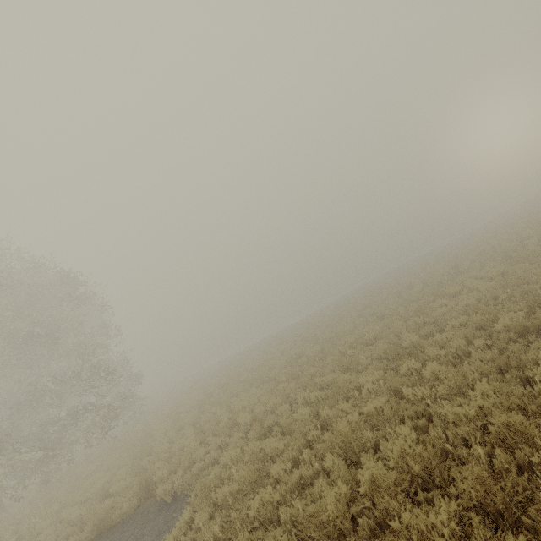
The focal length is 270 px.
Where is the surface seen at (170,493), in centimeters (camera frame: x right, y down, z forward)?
(-316, 703, 854)

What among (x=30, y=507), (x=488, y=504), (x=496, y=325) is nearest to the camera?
(x=488, y=504)

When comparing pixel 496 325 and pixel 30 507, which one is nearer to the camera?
pixel 496 325

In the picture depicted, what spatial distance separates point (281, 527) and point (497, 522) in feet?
10.7

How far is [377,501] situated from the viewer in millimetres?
4309

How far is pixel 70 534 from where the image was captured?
922 cm

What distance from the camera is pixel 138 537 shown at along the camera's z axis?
748cm

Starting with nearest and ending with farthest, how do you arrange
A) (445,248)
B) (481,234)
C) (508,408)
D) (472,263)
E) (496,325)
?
(508,408) < (496,325) < (472,263) < (481,234) < (445,248)

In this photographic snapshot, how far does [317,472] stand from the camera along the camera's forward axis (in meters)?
6.04

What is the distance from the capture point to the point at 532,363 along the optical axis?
18.6 ft

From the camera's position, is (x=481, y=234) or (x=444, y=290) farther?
(x=481, y=234)

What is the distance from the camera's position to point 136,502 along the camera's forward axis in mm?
9344

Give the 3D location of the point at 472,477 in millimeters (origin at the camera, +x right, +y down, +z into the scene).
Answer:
(2625, 2680, 3508)

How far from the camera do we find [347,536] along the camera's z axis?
4289 mm

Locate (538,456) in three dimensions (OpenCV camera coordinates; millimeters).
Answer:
(3804, 2638, 3846)

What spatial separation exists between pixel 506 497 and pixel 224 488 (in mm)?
5311

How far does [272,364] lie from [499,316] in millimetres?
14593

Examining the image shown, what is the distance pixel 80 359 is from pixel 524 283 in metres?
25.1

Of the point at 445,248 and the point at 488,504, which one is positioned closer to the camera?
the point at 488,504

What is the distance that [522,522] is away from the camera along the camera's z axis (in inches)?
129

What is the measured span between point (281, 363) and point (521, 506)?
14688mm

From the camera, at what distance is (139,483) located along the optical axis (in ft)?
32.2

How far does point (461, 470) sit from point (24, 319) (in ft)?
68.5
